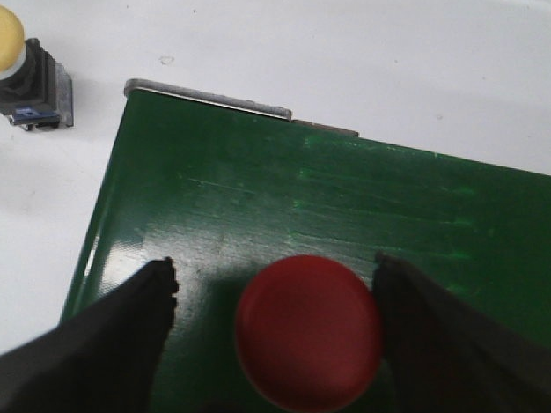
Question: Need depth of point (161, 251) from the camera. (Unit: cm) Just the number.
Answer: 18.6

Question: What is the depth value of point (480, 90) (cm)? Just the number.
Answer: 28.5

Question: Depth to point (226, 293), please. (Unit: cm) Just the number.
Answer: 18.4

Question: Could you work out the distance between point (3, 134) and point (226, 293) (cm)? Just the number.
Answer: 18.6

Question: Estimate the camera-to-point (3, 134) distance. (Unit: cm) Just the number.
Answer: 26.6

